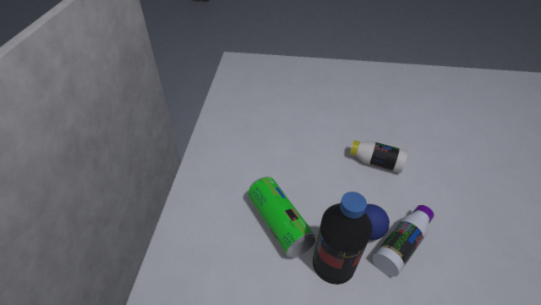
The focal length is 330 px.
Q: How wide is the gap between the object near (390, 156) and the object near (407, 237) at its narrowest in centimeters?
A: 8.2
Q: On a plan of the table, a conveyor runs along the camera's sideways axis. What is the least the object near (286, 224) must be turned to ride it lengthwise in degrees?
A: 60
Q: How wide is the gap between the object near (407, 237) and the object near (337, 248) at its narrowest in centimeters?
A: 2.3
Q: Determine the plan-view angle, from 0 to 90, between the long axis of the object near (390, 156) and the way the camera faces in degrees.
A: 69
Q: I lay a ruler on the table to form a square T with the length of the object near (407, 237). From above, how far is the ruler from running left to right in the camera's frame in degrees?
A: 43
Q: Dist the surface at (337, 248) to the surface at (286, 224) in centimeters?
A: 10.0
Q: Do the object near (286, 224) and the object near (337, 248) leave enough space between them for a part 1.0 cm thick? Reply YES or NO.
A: NO.
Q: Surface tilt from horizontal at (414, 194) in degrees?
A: 0
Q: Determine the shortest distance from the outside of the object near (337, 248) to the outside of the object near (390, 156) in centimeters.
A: 18.3
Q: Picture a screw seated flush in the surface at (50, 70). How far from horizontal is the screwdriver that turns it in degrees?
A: 0
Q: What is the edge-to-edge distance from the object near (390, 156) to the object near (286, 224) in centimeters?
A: 16.8
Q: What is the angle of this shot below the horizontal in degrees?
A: 46
